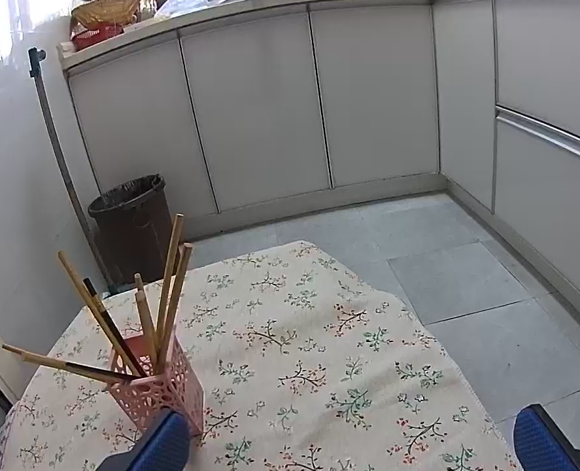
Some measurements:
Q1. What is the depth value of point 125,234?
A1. 112.2 cm

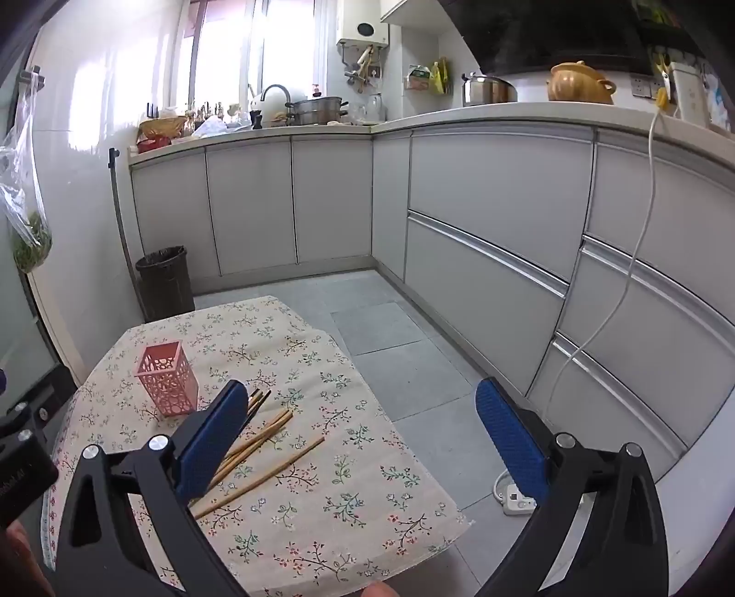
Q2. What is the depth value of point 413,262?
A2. 111.1 cm

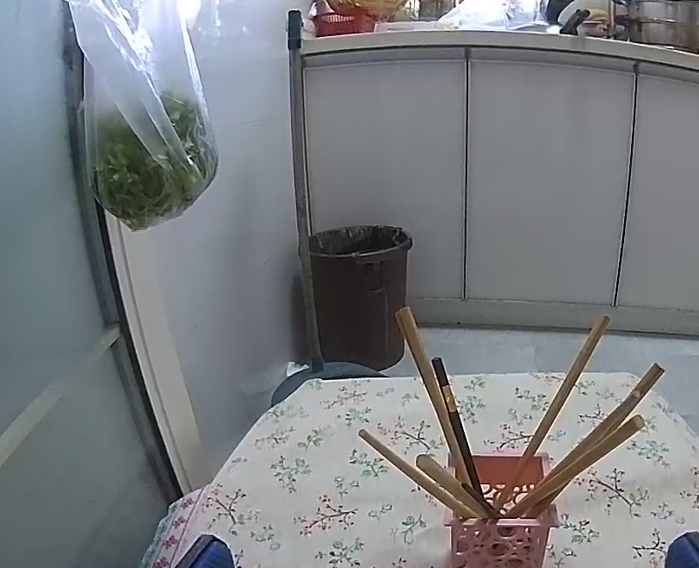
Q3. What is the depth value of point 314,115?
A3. 129.7 cm

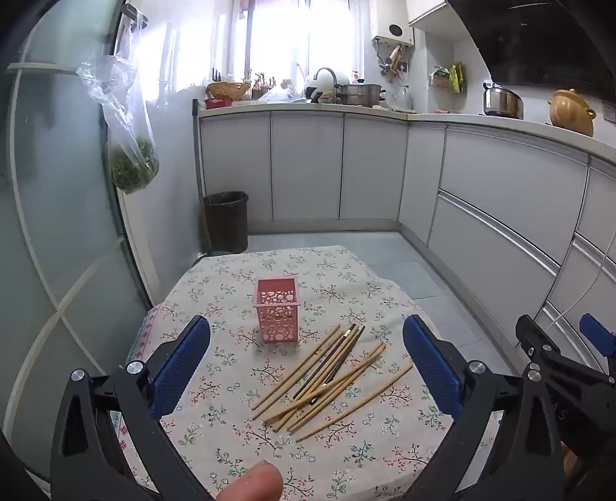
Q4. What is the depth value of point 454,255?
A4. 92.5 cm

